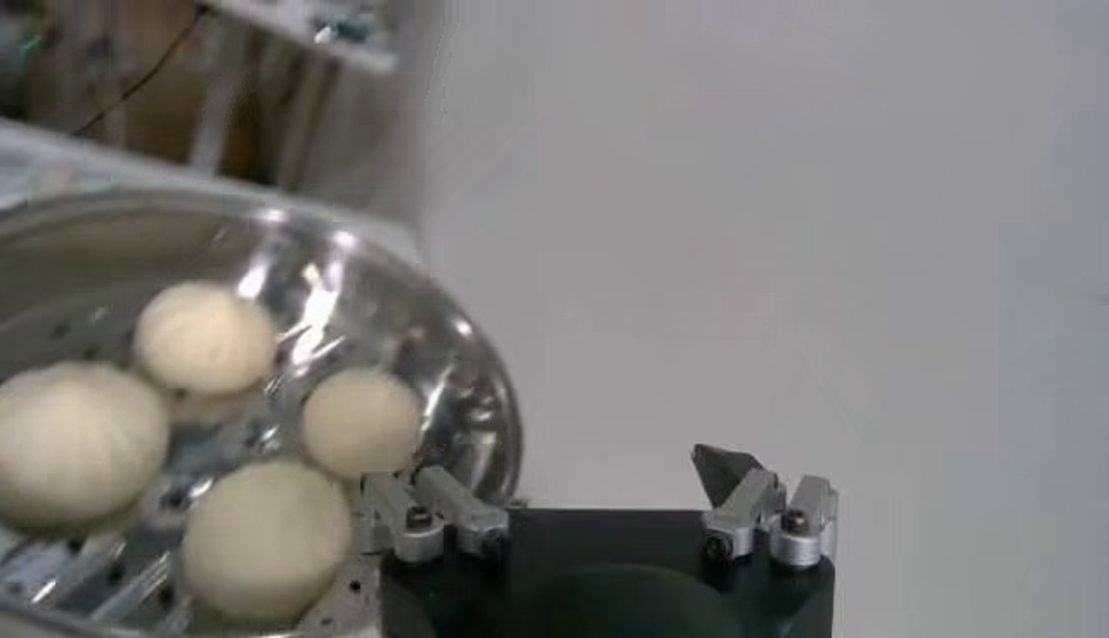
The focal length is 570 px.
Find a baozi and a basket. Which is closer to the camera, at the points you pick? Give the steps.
Baozi: at (205, 335), depth ≈ 33.3 cm
Basket: at (470, 390), depth ≈ 39.3 cm
Depths: 33.3 < 39.3
Answer: baozi
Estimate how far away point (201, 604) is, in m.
0.266
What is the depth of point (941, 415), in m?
0.320
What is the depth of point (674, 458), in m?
0.466
